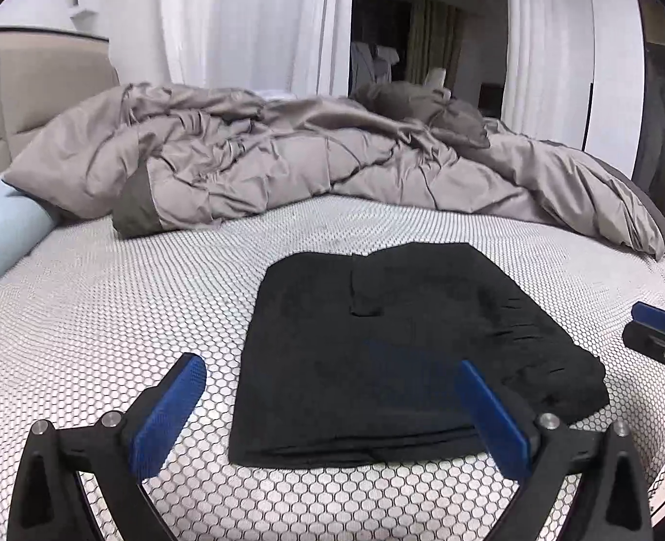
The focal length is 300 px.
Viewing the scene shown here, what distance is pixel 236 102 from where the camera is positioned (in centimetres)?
72.8

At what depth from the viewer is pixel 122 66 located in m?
1.238

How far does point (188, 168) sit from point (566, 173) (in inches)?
35.84

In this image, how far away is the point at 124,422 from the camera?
0.060 metres

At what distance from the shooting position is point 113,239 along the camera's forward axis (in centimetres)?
45.7

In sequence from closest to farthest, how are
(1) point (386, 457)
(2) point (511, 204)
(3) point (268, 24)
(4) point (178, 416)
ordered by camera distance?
1. (4) point (178, 416)
2. (1) point (386, 457)
3. (2) point (511, 204)
4. (3) point (268, 24)

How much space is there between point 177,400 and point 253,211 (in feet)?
1.779

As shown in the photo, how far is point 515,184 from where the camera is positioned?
0.665 m

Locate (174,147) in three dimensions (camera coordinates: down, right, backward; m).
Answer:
(-0.288, -0.369, -0.596)

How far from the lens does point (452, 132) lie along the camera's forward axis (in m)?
0.755

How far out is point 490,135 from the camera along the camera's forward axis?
0.724m

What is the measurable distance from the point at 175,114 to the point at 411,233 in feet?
2.210

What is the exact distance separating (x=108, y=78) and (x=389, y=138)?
5.649 ft

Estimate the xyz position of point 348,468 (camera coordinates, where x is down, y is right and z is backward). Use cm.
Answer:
(12.3, 1.0, -15.8)

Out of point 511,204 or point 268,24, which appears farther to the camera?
point 268,24

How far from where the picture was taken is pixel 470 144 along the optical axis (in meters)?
0.712

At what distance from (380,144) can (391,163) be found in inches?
2.28

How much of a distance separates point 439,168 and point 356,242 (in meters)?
0.383

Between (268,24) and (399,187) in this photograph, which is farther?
(268,24)

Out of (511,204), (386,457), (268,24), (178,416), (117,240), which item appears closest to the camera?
(178,416)

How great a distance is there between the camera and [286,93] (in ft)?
5.380

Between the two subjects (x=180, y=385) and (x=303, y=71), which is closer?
(x=180, y=385)

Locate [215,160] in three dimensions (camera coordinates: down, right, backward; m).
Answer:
(-0.250, -0.265, -0.621)
